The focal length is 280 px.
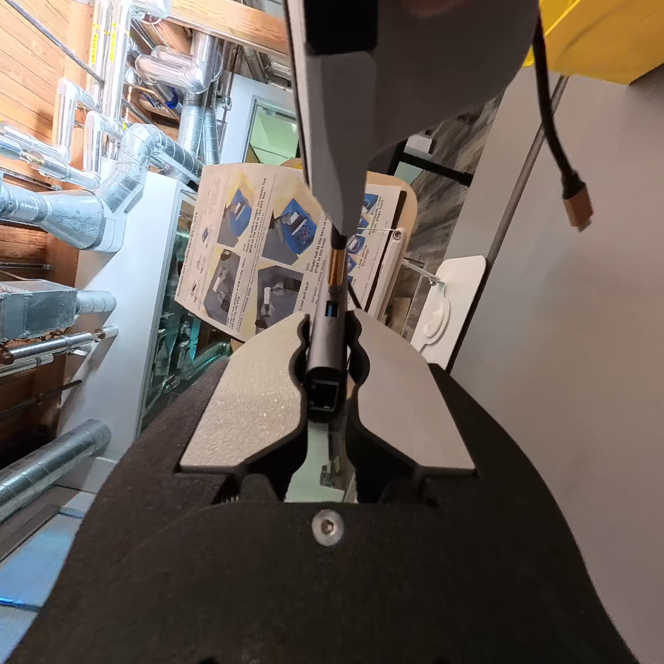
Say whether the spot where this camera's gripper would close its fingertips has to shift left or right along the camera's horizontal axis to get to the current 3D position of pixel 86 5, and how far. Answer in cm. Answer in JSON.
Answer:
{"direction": "left", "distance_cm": 196.1}

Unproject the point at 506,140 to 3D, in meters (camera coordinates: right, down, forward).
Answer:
(0.275, -0.302, 0.439)

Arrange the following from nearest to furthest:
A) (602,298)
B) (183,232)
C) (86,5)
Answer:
1. (602,298)
2. (86,5)
3. (183,232)

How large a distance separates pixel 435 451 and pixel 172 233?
309.3cm

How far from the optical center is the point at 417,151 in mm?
3596

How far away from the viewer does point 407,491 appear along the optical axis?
0.058 meters

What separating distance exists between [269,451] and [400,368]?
0.048 m

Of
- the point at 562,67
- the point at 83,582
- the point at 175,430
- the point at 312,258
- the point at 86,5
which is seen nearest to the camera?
the point at 83,582

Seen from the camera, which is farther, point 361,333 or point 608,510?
point 608,510

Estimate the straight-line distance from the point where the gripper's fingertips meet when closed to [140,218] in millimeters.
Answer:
3115

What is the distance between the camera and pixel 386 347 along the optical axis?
0.102 m

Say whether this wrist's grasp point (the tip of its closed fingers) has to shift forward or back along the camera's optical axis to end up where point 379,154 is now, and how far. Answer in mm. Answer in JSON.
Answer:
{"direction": "forward", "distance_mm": 705}

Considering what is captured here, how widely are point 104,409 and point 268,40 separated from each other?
145.64 inches

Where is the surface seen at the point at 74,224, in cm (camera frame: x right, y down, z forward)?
(-190.8, -79.8, 206.4)

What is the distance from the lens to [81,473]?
2.828 metres

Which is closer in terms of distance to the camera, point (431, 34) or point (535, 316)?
point (431, 34)

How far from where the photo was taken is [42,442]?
287.8 cm

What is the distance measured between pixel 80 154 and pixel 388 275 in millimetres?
3352

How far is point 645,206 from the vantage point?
0.209 metres

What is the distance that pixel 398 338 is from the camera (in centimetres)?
10.7

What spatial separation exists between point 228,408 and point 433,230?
311.8 centimetres

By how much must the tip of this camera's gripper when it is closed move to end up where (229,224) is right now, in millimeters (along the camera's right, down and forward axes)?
(-177, -177, 339)

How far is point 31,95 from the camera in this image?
2.129m

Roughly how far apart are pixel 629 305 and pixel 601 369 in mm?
50

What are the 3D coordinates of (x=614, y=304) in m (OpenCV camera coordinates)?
(0.214, -0.021, 0.211)

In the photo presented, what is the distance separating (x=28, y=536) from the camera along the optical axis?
2.374m

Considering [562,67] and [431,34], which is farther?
[562,67]
